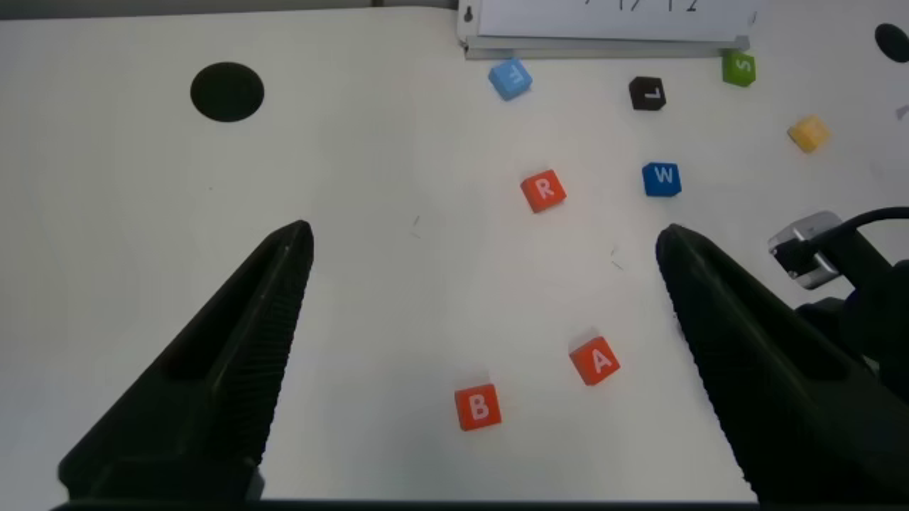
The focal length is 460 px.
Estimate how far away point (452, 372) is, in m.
0.36
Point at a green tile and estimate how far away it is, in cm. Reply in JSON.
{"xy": [740, 68], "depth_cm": 49.5}
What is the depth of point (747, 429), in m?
0.08
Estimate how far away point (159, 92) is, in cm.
37.7
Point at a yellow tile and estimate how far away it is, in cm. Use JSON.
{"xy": [810, 134], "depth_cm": 49.4}
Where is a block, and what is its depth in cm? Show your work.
Position in the image: (475, 399)
Edges: (457, 412), (497, 403)
Apparent span = √((497 − 457)² + (412 − 403)²) = 41 px
True span ≈ 3.1 cm
Distance = focal length × true span ÷ apparent span = 460 × 3.1 ÷ 41 = 34.8 cm
